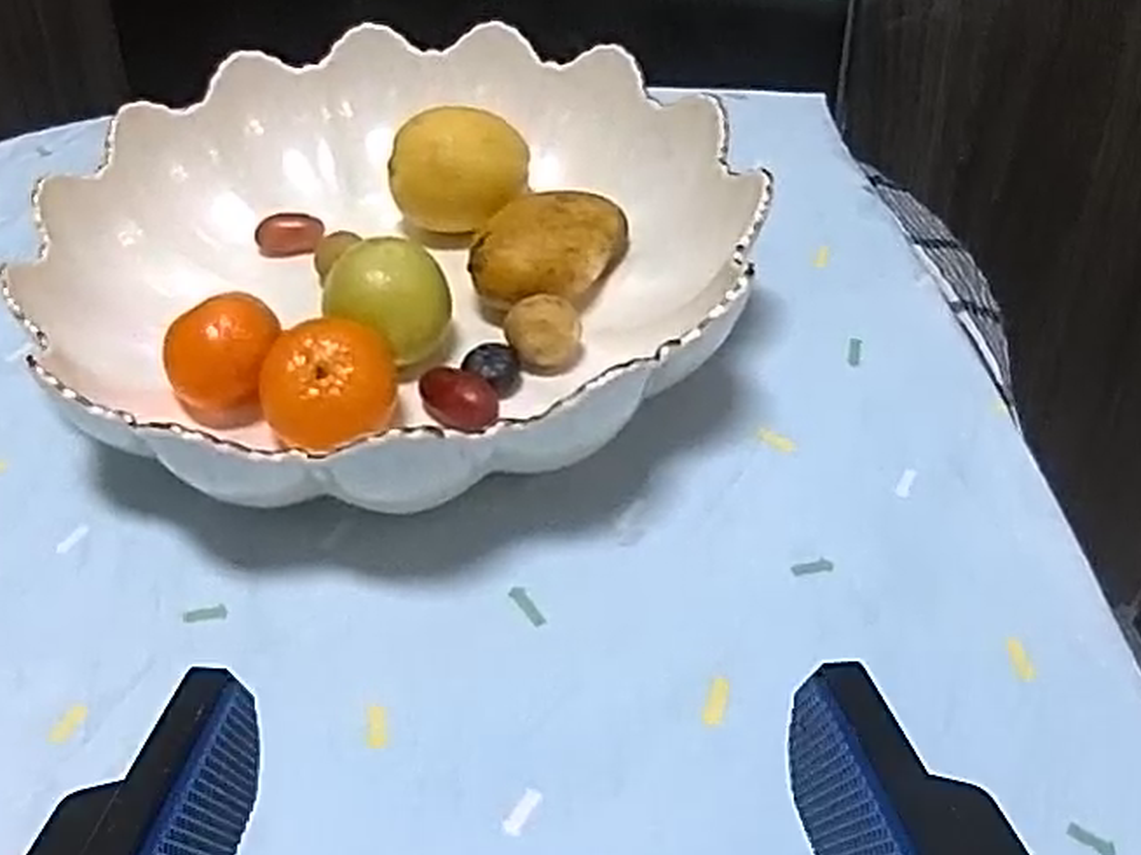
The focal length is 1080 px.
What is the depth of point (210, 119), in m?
0.461
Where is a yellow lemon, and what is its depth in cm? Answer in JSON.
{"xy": [457, 170], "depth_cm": 42.8}
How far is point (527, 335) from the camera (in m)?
0.384
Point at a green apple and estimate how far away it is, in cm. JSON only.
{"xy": [388, 297], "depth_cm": 37.5}
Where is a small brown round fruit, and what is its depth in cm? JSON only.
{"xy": [548, 330], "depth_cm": 38.3}
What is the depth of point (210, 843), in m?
0.100
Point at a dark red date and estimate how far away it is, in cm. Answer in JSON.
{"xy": [454, 396], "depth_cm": 37.0}
